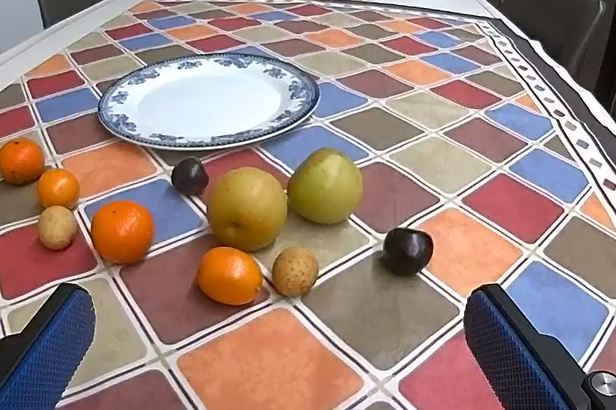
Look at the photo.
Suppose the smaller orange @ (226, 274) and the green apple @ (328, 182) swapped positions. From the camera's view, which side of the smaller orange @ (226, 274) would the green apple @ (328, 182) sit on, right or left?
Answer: left
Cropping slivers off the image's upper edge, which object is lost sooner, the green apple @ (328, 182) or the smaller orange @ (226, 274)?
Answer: the green apple
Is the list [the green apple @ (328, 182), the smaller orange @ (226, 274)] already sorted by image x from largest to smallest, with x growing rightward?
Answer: yes
